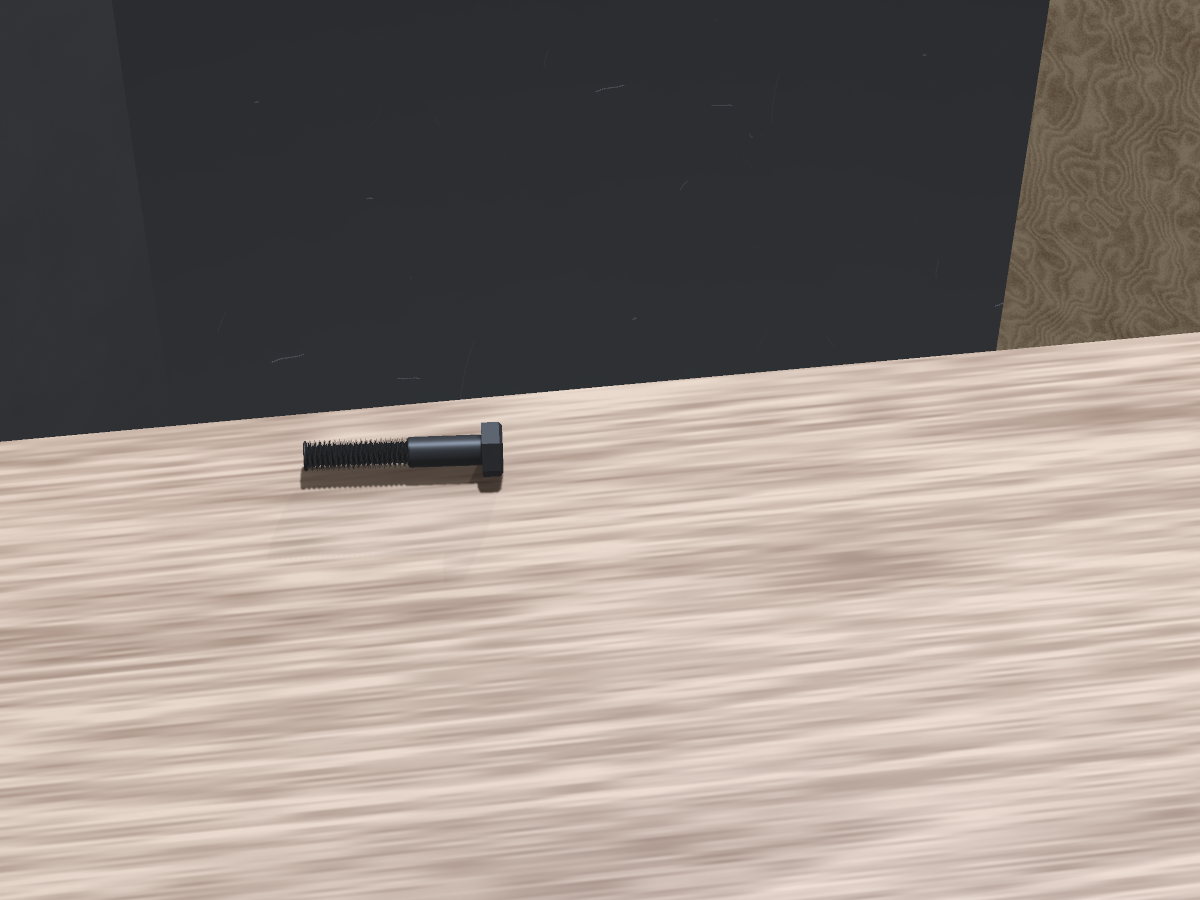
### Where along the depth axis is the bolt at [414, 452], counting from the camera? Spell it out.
four hundred seventy-four millimetres

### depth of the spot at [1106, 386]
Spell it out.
four hundred ninety-two millimetres

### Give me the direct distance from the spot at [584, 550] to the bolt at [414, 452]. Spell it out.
thirty-one millimetres

